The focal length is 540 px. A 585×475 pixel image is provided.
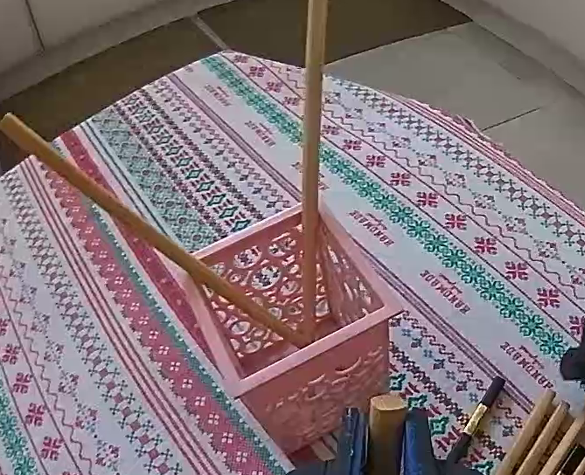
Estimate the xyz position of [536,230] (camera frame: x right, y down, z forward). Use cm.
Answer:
(17.2, -0.8, 35.5)

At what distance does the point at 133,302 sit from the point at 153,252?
43 mm

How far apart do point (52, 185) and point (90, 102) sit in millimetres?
640

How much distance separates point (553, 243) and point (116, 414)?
0.31 meters

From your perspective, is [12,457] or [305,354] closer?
[305,354]

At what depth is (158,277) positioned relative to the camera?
0.37 m

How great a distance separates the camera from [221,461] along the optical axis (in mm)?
281

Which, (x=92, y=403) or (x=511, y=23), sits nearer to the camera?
(x=92, y=403)

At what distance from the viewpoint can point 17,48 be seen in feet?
3.27

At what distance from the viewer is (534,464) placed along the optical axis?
0.25 meters

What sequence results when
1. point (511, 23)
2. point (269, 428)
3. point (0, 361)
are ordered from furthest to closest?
1. point (511, 23)
2. point (0, 361)
3. point (269, 428)

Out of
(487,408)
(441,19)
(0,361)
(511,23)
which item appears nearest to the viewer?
(487,408)

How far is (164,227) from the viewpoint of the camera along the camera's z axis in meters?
0.40

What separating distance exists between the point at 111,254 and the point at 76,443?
14.4cm

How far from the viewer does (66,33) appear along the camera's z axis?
1.04 meters

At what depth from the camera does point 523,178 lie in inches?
15.33

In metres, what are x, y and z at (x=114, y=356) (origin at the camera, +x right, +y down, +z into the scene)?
(-0.117, 0.074, 0.333)

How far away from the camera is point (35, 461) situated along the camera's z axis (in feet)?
0.95

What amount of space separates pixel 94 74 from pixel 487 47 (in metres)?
0.82

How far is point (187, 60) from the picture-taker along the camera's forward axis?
3.455 ft

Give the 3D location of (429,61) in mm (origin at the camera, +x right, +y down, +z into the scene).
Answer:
(249, -340, 966)

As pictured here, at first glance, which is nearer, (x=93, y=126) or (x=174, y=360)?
(x=174, y=360)

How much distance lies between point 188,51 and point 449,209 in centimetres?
85.9
